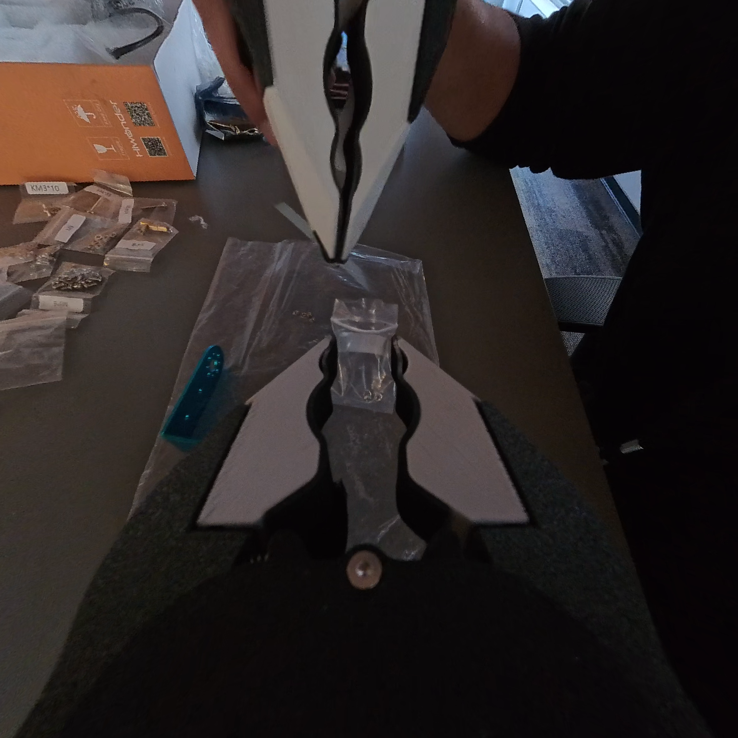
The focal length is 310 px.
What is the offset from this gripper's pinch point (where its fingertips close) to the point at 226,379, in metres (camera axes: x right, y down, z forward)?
(-0.093, 0.021, 0.050)

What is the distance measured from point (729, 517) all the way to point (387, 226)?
1.037 feet

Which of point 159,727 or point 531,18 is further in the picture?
point 531,18

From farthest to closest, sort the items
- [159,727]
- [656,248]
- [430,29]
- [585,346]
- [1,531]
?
[585,346]
[656,248]
[1,531]
[430,29]
[159,727]

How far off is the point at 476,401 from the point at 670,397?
0.709 feet

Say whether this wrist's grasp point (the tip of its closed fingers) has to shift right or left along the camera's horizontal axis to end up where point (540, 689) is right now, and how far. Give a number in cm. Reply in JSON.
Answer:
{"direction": "right", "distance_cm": 2.2}

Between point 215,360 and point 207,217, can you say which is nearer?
point 215,360

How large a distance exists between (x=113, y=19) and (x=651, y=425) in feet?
2.134

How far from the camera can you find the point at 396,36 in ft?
0.394

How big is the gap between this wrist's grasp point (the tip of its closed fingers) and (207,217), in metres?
0.238

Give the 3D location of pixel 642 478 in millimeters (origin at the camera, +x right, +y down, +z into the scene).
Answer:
(197, 79, 223)

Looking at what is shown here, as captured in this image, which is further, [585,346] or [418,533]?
[585,346]

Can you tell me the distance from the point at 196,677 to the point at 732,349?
280 mm

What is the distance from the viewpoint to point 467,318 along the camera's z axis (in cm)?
25.0

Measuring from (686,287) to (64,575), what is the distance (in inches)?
15.40

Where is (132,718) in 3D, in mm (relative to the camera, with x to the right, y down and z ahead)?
(-29, 42, 38)

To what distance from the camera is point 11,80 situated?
9.16 inches

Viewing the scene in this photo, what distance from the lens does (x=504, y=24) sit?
0.883 feet

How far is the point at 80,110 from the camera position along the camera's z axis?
0.831ft

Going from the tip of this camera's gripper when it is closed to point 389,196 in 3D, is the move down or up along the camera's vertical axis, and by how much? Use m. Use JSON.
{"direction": "up", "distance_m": 0.170}

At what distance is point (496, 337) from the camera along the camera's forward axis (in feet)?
0.794

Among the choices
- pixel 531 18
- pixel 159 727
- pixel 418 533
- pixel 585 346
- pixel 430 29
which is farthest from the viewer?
pixel 585 346

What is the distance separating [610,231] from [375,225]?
2.029m

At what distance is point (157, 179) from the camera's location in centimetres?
30.6

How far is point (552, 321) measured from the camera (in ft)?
0.841

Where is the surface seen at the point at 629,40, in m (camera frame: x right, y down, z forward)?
(0.197, -0.249, 0.235)

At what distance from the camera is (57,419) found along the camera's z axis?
7.08 inches
